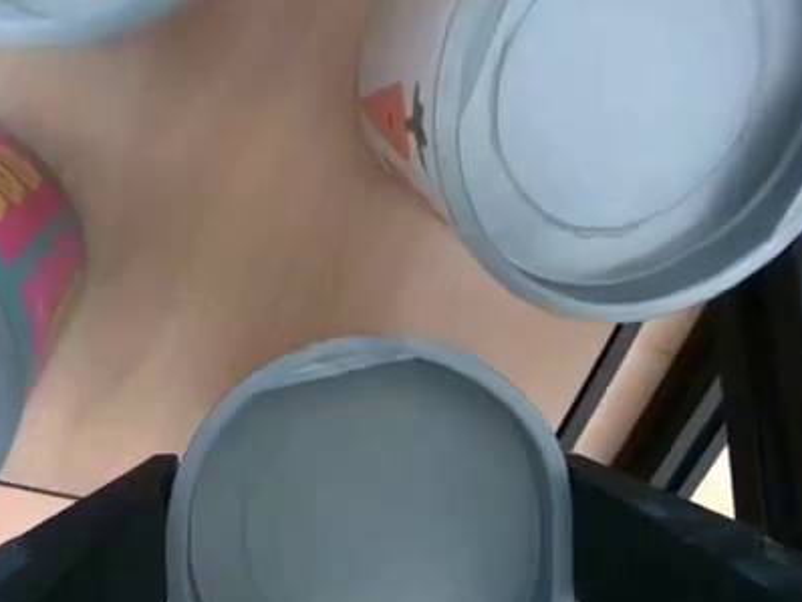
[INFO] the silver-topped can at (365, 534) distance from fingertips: 10 millimeters
